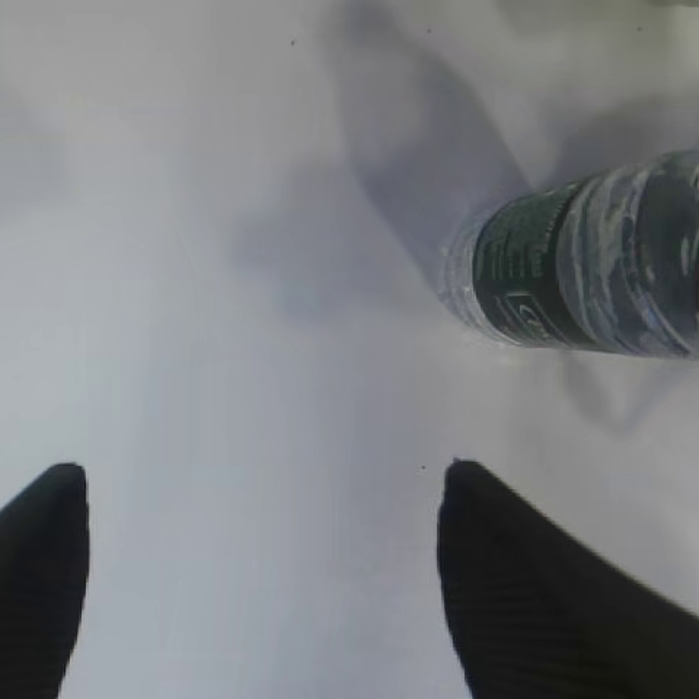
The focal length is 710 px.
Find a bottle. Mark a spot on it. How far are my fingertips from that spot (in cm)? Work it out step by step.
Where the fingertips would meet: at (265, 514), depth ~ 12.0 cm
Bottle: at (599, 262), depth ~ 19.3 cm
Ahead = object depth - fingertip depth = 19.3 - 12.0 = 7.3 cm
Right of the fingertips ~ 9.0 cm
Down from the fingertips ~ -4.8 cm
Total distance = sqrt(ahead**2 + right**2 + down**2) = sqrt(7.3**2 + 9.0**2 + (-4.8)**2) = 12.5 cm
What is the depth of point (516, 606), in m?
0.090
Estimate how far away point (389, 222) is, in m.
0.283
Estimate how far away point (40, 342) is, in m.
0.263
